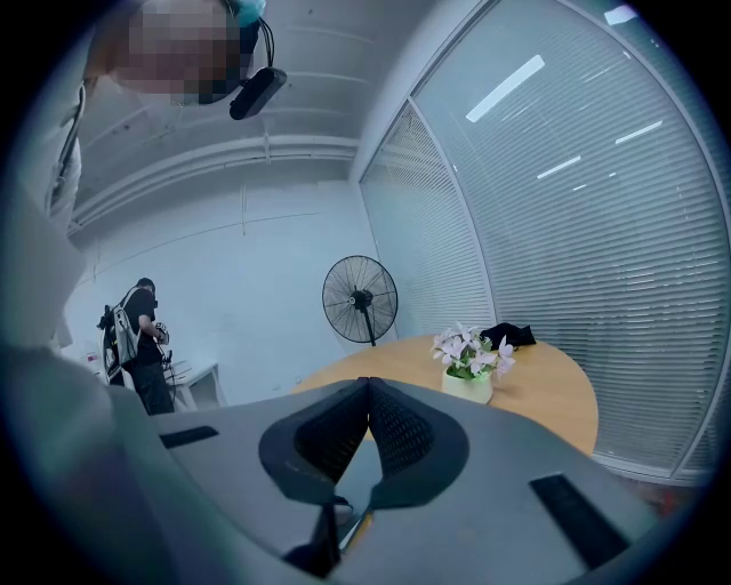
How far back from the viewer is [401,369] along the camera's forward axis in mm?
636

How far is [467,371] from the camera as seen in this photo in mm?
322

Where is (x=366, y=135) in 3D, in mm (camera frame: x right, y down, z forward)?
(-15, -1684, 1471)

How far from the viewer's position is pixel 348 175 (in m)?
2.05

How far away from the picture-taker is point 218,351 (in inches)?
55.42

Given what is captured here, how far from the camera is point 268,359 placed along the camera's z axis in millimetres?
1585

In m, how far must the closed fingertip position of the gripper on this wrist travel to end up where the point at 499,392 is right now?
0.46

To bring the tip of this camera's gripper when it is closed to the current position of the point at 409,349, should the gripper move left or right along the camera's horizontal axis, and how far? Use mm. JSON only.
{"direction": "right", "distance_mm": 220}

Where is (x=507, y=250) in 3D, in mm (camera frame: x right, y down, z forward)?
(663, -196, 672)

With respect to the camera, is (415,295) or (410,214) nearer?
(410,214)

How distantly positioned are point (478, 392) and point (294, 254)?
1895 mm

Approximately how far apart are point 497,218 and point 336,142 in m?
1.85

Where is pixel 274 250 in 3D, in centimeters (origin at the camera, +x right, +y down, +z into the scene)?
(-99.9, -44.6, 169.9)

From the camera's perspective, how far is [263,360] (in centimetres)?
156.3

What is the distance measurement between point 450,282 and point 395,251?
25.21 inches

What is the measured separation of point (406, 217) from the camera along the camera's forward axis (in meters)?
1.30

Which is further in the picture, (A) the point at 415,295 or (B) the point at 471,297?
(A) the point at 415,295

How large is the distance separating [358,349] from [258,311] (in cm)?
114.5

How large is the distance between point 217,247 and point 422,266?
6.768 ft

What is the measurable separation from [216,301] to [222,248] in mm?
565

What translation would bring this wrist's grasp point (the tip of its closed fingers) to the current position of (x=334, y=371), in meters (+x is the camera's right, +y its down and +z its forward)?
(-0.148, 0.319, 0.646)

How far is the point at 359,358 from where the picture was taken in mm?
879

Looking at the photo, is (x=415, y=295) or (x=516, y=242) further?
(x=415, y=295)

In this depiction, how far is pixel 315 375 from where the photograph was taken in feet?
2.45

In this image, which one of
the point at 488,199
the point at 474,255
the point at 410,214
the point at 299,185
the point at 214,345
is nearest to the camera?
the point at 488,199

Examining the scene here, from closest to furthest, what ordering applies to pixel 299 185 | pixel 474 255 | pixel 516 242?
1. pixel 516 242
2. pixel 474 255
3. pixel 299 185

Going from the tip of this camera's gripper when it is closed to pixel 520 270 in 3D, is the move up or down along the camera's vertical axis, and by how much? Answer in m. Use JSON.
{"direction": "up", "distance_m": 0.154}
